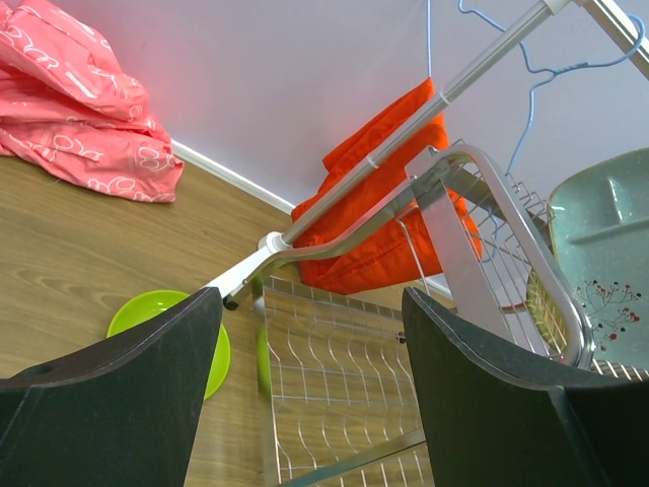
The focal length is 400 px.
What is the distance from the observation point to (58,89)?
0.47 metres

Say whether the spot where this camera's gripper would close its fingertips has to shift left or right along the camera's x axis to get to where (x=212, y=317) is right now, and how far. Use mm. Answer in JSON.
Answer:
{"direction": "left", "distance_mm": 34}

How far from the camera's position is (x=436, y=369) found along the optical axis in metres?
0.11

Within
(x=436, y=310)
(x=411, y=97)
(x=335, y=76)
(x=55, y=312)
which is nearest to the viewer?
(x=436, y=310)

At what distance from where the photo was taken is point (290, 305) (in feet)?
2.19

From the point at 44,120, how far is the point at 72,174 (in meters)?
0.07

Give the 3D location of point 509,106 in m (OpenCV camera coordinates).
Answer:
(0.314, -0.245, 0.679)

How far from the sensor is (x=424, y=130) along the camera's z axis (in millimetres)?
537

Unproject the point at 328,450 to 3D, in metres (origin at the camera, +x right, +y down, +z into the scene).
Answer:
(0.001, 0.286, 0.557)

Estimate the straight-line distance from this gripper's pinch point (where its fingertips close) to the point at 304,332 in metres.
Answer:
0.52

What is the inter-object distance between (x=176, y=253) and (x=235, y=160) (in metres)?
0.25

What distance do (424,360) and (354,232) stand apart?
0.28m

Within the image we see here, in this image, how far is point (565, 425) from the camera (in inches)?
1.97

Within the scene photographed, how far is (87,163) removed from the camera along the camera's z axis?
522 millimetres

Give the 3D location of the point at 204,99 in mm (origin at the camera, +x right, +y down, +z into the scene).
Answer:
(-205, -248, 660)

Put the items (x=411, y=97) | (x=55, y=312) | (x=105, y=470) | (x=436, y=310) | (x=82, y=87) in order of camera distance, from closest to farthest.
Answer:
(x=105, y=470), (x=436, y=310), (x=55, y=312), (x=82, y=87), (x=411, y=97)

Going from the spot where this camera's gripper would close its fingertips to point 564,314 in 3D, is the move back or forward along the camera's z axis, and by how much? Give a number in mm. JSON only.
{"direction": "forward", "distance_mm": 73}

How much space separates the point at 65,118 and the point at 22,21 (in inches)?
4.25

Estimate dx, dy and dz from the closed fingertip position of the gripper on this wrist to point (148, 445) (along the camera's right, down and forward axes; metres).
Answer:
(-0.035, 0.027, -0.058)

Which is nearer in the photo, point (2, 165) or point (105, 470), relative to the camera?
point (105, 470)

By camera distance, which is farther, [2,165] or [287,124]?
[287,124]

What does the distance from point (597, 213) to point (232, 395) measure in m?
0.49

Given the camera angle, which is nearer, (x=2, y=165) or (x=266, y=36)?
(x=2, y=165)

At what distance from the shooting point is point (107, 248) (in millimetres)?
517

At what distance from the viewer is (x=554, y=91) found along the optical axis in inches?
26.02

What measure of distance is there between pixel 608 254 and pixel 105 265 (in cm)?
59.1

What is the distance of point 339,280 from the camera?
63.5cm
